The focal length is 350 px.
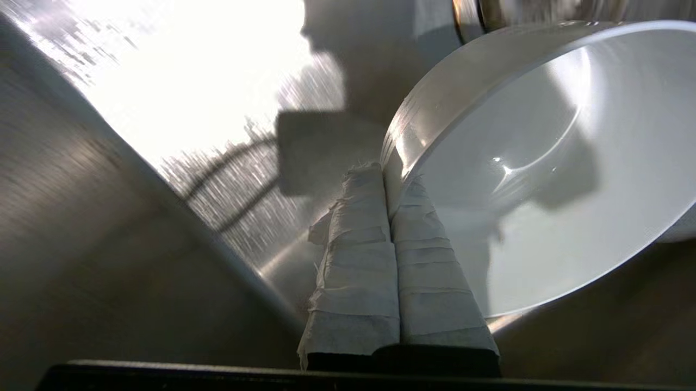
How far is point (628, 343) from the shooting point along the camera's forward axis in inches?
10.52

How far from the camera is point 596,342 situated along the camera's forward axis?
0.279 m

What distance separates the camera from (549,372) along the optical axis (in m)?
0.283

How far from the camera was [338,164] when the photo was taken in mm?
254

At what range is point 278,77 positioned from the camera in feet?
0.717

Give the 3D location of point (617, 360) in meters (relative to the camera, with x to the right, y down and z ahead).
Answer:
(0.204, 0.124, 0.264)

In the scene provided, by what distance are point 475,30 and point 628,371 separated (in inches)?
10.63

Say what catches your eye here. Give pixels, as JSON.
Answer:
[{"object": "bowl", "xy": [544, 178]}]

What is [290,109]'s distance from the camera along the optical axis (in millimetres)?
228

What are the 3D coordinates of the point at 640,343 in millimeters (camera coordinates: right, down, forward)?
(221, 111, 264)

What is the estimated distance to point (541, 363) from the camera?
11.43 inches

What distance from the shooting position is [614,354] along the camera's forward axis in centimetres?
26.7
